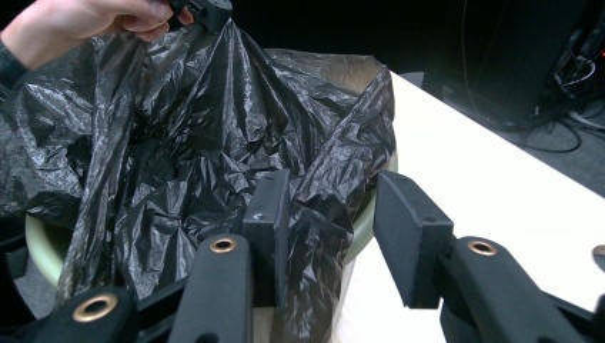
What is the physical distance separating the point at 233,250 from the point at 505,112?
1804 mm

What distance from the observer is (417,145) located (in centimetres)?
49.9

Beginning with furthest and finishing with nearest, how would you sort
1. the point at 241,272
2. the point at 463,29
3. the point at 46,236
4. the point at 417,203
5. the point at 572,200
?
the point at 463,29 → the point at 572,200 → the point at 46,236 → the point at 417,203 → the point at 241,272

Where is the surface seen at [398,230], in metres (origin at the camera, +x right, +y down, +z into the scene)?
(0.026, 0.016, 0.084)

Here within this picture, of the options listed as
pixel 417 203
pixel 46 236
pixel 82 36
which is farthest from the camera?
pixel 82 36

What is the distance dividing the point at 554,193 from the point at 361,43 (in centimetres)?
118.4

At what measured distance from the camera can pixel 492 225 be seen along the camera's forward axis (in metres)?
0.38

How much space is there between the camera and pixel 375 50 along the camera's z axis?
4.841 ft

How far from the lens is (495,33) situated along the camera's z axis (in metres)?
1.36

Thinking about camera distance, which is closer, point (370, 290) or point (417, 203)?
point (417, 203)

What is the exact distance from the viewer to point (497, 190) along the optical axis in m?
0.42

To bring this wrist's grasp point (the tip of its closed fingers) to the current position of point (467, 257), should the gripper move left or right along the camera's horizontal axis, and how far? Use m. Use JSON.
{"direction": "right", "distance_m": 0.026}

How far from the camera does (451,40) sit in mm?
1480

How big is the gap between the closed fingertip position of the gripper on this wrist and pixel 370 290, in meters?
0.25

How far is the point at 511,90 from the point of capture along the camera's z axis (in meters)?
1.45

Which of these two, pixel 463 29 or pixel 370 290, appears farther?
pixel 463 29

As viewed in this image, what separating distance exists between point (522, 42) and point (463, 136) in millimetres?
1155

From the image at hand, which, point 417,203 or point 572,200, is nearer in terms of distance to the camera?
point 417,203

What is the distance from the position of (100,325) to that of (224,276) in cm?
2.0

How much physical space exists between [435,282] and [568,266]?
0.38 metres

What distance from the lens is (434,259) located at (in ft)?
0.24

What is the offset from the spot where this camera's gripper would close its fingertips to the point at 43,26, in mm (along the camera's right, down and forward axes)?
(-241, -137, 165)

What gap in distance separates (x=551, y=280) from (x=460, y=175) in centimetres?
16.7

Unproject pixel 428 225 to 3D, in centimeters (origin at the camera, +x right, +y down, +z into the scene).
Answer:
(2.9, 1.2, 7.1)

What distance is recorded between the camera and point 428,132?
523 millimetres

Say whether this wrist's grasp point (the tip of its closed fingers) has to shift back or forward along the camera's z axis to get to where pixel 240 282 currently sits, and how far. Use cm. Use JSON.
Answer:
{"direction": "back", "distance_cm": 5.5}

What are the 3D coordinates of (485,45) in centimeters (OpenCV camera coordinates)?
(83.9, -57.6, 140.6)
